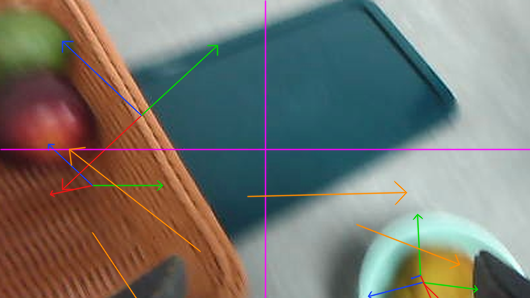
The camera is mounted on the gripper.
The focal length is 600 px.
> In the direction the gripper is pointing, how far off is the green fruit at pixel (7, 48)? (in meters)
0.271
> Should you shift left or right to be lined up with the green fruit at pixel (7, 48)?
left
